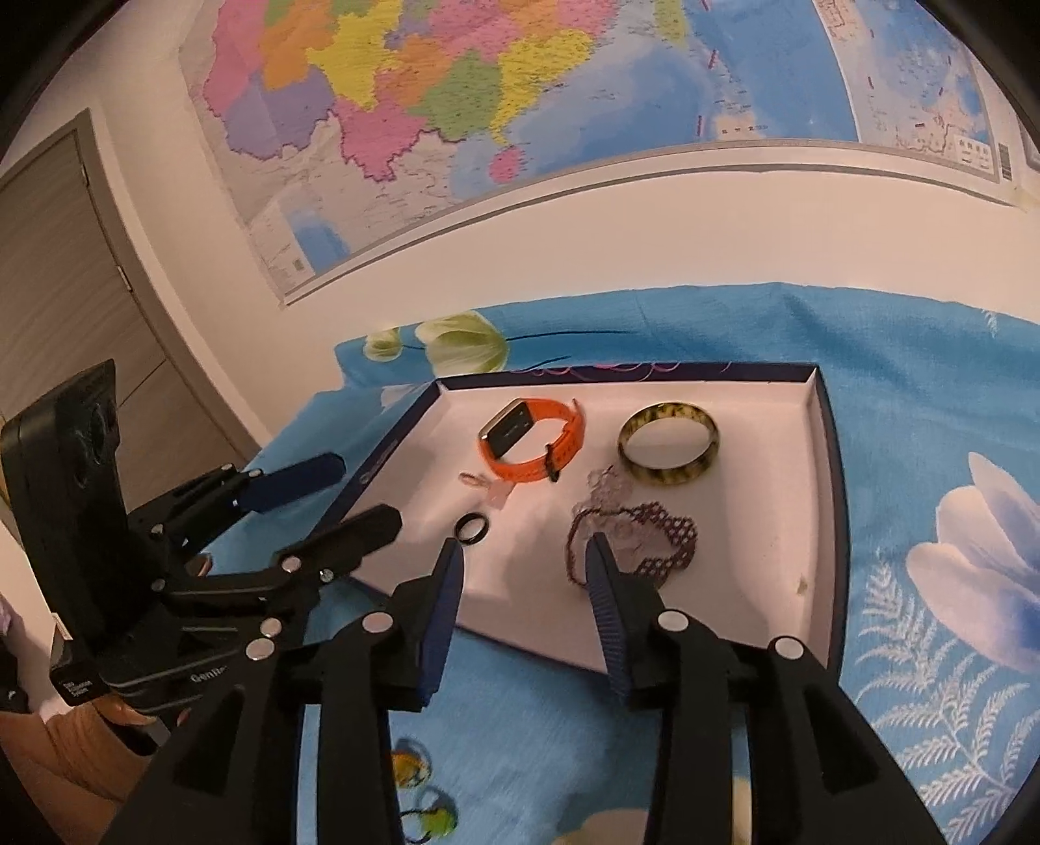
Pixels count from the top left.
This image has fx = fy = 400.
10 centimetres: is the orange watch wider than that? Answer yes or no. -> No.
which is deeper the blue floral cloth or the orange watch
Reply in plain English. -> That's the orange watch.
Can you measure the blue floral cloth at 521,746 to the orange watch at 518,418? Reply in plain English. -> Close to 20.5 centimetres.
